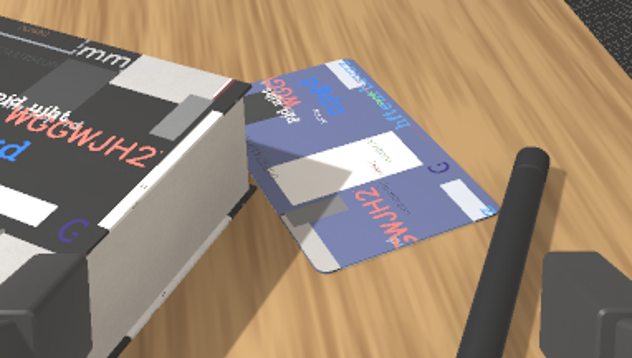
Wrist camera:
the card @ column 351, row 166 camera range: 0.238 metres
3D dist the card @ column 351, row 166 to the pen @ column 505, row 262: 0.058 metres
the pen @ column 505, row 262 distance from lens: 0.197 metres
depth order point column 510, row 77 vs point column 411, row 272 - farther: Point column 510, row 77
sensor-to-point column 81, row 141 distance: 0.192 metres
